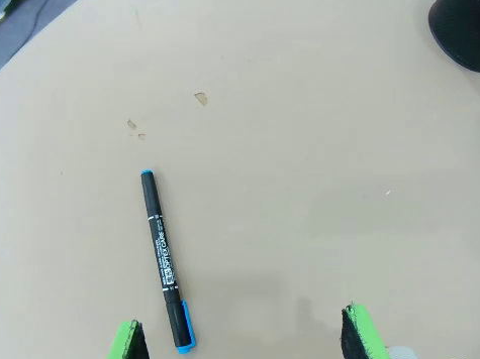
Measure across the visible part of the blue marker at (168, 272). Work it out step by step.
True size ≈ 13.2 cm
Edges: (145, 170), (187, 352)
Apparent size = √((187 − 145)² + (352 − 170)²) = 187 px
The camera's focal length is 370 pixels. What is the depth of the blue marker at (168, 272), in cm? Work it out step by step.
Distance = focal length × true size ÷ apparent size = 370 × 13.2 ÷ 187 = 26.1 cm
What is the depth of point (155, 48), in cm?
27.7
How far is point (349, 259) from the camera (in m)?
0.24
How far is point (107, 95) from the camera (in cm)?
28.0
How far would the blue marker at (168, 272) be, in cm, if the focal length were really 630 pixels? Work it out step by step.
Distance = focal length × true size ÷ apparent size = 630 × 13.2 ÷ 187 = 44.5 cm
